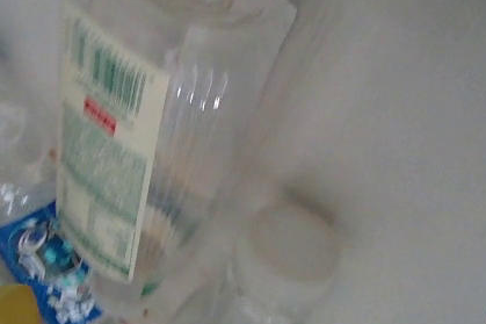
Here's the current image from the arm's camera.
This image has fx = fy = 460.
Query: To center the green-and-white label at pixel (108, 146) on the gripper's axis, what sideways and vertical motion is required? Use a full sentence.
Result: The sideways and vertical offset from the gripper's axis to the green-and-white label at pixel (108, 146) is 4.5 cm to the left and 1.2 cm up.
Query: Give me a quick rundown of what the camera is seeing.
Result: A blurry close-up of clear plastic containers against a plain greyish-white surface. The biggest has a pale label with green print, a barcode and a small red patch, and a white round cap shows near the bottom. At the lower left there's a blue patterned item and a bit of something yellow.
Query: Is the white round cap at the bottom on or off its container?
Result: It looks to be on, sitting on top of a clear container.
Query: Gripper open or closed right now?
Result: Can't tell, no gripper clearly in view
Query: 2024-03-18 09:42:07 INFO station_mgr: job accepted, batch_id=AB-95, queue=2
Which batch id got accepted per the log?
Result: AB-95
